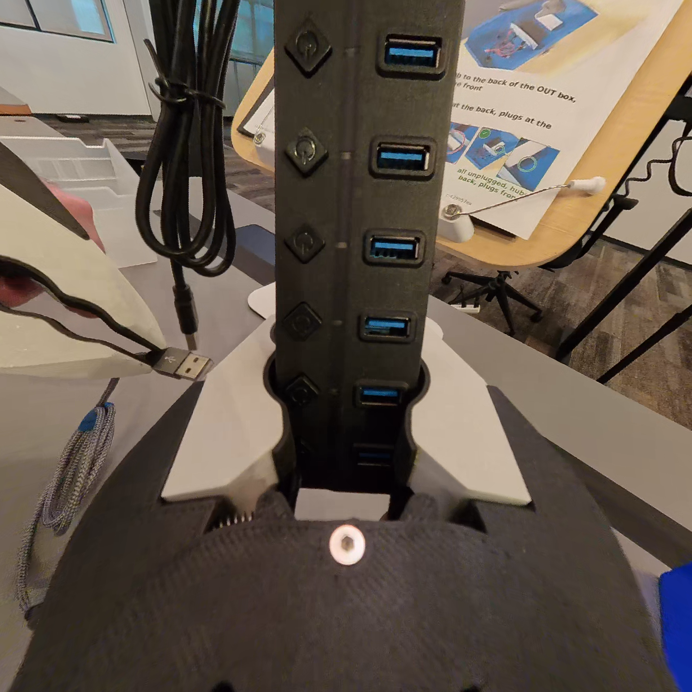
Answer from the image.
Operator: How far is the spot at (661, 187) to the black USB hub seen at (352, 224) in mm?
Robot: Just about 4426 mm.
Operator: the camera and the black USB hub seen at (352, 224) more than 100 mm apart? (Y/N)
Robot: N
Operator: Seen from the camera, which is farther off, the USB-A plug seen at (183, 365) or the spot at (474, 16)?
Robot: The spot at (474, 16) is the more distant one.
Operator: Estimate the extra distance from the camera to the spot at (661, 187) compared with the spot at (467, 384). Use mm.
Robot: The spot at (661, 187) sits 2761 mm further back.
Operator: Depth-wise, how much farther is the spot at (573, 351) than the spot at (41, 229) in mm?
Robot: It's 1643 mm farther away.
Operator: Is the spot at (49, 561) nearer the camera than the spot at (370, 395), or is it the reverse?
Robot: The spot at (370, 395) is closest.
